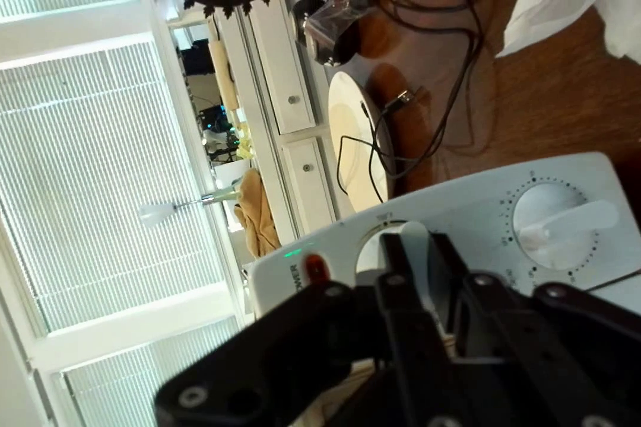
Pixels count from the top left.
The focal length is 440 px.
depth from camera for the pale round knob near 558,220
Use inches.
7.1
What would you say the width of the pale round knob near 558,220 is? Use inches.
1.5
